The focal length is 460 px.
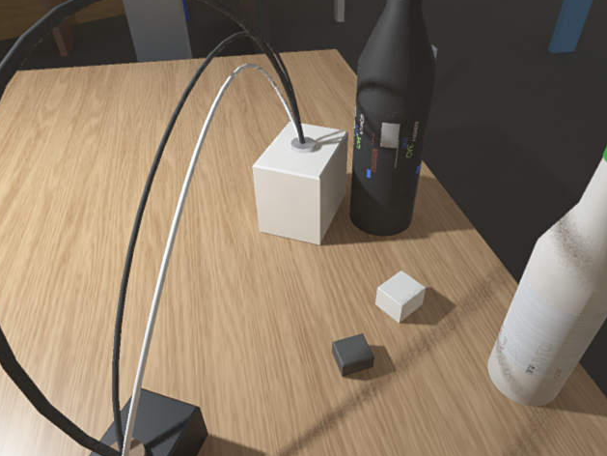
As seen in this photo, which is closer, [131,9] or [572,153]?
[131,9]

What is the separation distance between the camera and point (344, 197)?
1.919 ft

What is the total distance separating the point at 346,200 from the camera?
580 mm

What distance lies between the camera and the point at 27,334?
435 millimetres

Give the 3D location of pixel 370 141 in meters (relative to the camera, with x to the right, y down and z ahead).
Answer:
(0.067, -0.087, 0.457)

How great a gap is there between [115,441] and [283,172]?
27.2 cm

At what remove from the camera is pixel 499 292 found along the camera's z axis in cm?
45.6

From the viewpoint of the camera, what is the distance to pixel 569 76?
244.8cm

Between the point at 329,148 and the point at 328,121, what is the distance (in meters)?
0.258

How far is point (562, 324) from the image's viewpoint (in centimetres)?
29.8

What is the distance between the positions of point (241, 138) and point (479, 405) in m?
0.498

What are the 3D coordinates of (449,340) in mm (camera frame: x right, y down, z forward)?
(134, 103, 414)

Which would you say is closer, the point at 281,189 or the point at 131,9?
the point at 281,189

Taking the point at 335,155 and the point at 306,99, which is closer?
the point at 335,155

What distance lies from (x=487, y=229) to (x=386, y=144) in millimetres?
1158

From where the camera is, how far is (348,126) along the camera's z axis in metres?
0.731

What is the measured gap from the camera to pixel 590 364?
1.081 meters
